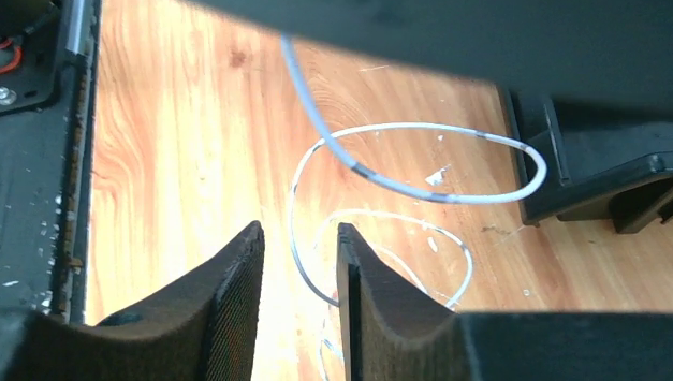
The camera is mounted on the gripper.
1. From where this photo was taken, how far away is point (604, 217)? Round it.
25 centimetres
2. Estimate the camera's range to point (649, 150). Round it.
27 centimetres
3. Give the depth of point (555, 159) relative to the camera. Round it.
23 centimetres
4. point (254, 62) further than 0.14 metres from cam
yes
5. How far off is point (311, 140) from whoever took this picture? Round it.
31 centimetres
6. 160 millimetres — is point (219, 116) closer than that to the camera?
no
